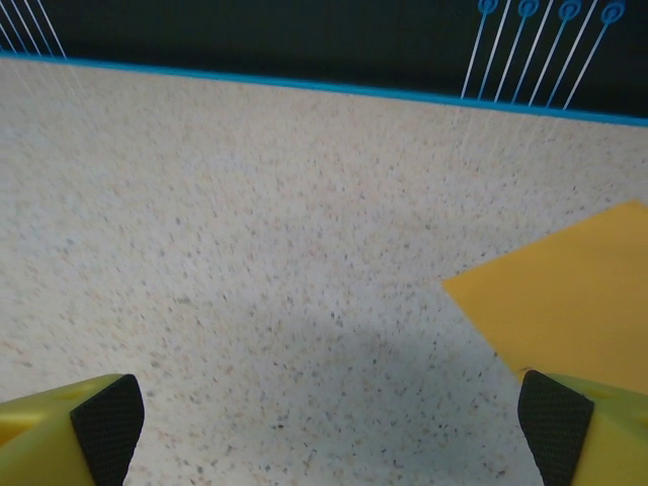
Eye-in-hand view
forward distance from the fingertips along the tool axis to the orange paper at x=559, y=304 (metres) = 0.15
the orange paper left-right offset relative to the gripper (metres) = right by 0.15
